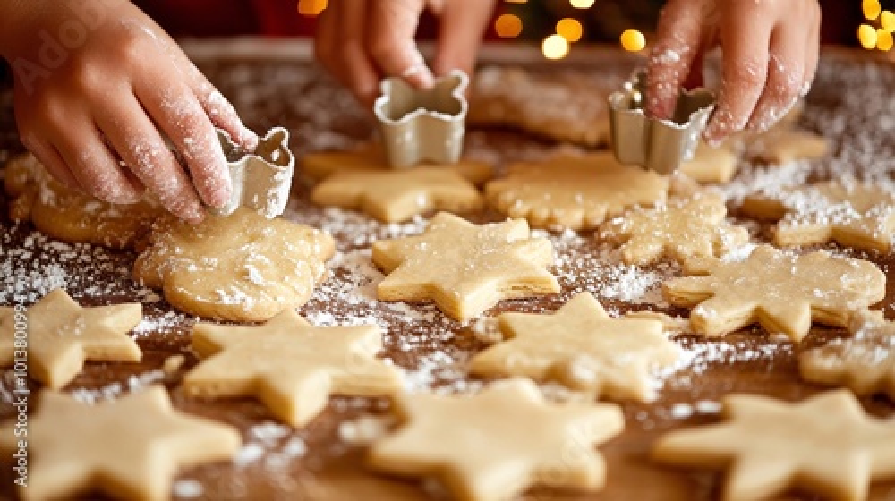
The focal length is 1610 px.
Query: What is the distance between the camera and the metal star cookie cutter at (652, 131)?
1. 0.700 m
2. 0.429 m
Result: 1. 0.700 m
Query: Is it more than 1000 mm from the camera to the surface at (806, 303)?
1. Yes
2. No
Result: 2. No
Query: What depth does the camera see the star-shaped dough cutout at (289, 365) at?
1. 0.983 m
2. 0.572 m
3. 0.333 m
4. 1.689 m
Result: 2. 0.572 m
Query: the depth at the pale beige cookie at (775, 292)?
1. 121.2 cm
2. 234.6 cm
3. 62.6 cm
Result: 3. 62.6 cm
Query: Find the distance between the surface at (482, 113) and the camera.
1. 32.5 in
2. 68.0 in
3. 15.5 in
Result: 1. 32.5 in
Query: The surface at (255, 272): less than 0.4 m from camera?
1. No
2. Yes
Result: 1. No
